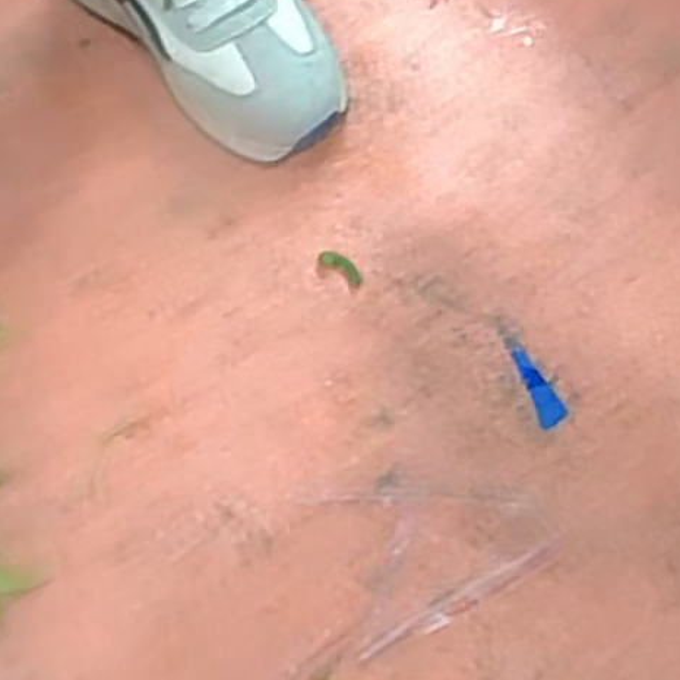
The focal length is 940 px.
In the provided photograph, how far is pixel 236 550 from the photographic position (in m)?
0.468

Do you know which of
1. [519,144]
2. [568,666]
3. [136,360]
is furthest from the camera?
[519,144]

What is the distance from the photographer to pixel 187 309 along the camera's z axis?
52.3 cm

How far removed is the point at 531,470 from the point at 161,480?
0.186 metres

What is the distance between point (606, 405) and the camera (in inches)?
19.32

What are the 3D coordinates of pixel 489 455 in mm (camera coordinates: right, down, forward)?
(76, 58, 479)

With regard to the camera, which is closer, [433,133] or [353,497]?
[353,497]

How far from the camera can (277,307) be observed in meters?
0.521

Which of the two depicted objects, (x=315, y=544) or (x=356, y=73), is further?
(x=356, y=73)

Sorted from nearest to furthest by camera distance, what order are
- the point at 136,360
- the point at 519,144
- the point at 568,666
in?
the point at 568,666
the point at 136,360
the point at 519,144

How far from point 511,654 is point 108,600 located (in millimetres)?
191

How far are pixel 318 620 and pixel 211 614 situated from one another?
5.1 cm

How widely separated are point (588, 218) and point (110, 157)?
28.8cm

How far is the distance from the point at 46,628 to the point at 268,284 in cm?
20.6

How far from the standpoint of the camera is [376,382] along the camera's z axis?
19.58 inches

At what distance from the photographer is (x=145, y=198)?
55.3cm

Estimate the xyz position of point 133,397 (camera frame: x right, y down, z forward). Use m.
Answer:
(-0.109, 0.030, 0.503)

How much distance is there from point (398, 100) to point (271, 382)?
0.666ft

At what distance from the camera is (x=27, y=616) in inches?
18.05

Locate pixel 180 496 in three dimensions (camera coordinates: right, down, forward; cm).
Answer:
(-8.0, 7.8, 47.9)

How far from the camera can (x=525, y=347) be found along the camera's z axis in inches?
19.84

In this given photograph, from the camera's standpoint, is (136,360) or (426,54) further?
(426,54)

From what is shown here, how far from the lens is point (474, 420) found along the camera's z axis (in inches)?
19.18
